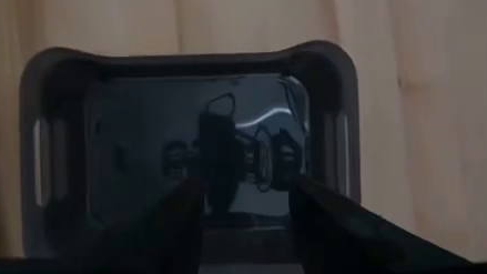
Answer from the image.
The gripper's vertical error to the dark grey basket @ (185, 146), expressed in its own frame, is 64 millimetres down.
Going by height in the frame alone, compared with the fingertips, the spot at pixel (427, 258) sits lower.
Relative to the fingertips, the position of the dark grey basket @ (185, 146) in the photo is higher.
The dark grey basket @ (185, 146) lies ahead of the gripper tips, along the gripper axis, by 193 millimetres.
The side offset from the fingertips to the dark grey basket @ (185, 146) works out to 41 millimetres to the left.
